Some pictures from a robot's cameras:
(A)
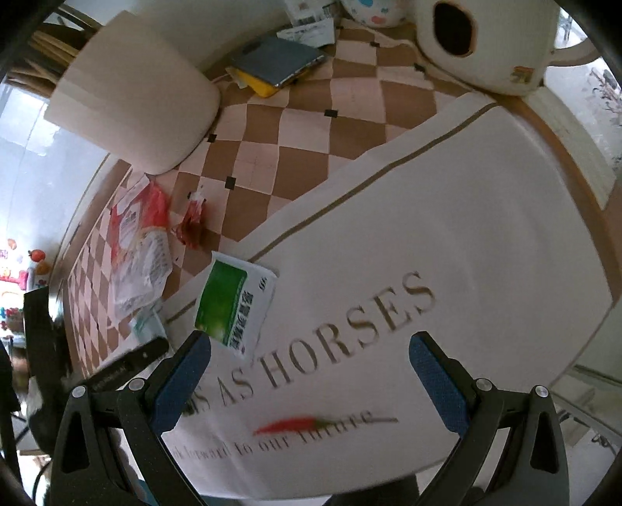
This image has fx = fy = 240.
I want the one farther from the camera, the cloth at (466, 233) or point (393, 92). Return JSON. {"answer": "point (393, 92)"}
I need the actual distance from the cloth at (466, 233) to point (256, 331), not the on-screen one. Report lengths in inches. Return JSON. {"answer_in": 6.4}
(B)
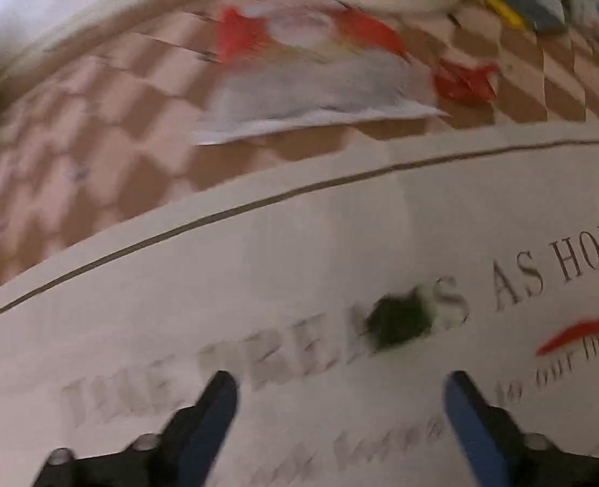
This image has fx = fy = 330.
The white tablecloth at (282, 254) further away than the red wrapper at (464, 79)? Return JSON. {"answer": false}
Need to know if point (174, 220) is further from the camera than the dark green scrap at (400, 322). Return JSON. {"answer": true}
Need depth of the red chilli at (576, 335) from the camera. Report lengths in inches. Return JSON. {"answer_in": 5.8}
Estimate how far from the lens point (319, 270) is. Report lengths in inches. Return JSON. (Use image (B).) {"answer_in": 6.9}
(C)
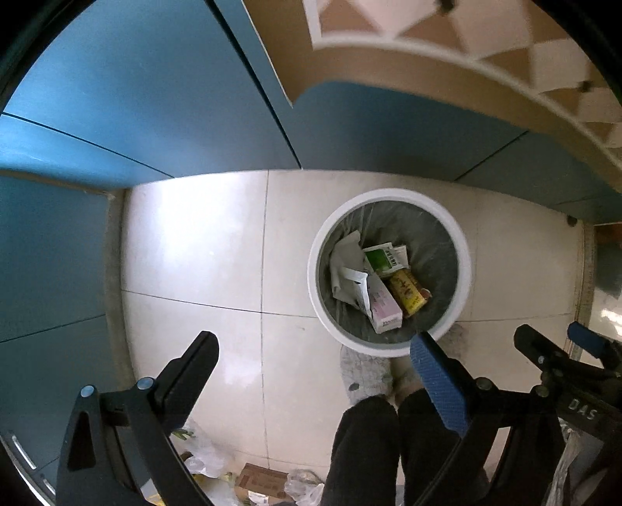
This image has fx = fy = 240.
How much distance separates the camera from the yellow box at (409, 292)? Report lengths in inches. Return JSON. {"answer_in": 16.5}
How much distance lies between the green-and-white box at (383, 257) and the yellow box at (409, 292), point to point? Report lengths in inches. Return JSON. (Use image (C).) {"answer_in": 3.8}
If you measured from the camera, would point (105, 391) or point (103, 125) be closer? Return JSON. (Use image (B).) {"answer": "point (105, 391)"}
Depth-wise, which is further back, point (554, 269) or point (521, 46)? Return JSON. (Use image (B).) {"answer": "point (521, 46)"}
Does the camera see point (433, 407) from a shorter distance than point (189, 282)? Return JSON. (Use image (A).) {"answer": true}
